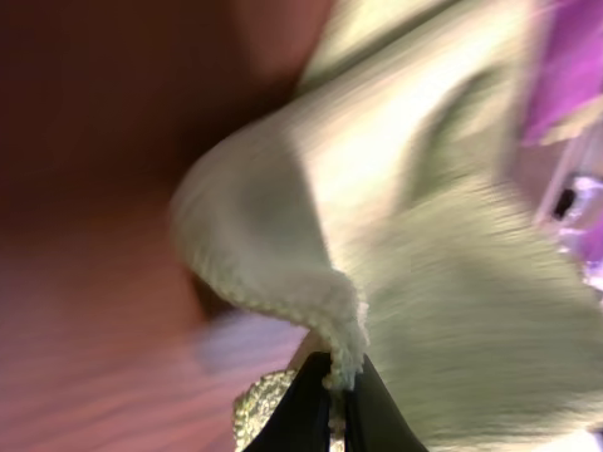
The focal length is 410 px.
Query: is pixel (162, 398) nearer to camera compared to pixel (160, 242)
Result: No.
Query: is pixel (415, 347) nearer to camera compared to pixel (15, 94)
Result: No.
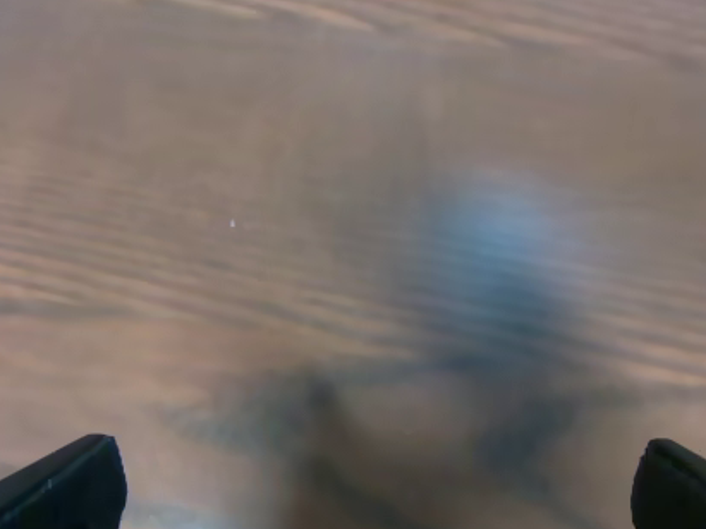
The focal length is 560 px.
Query: is pixel (67, 394) nearer to camera compared to pixel (212, 115)
Result: Yes.
Query: is pixel (610, 349) nearer to camera compared to pixel (220, 86)
Result: Yes.
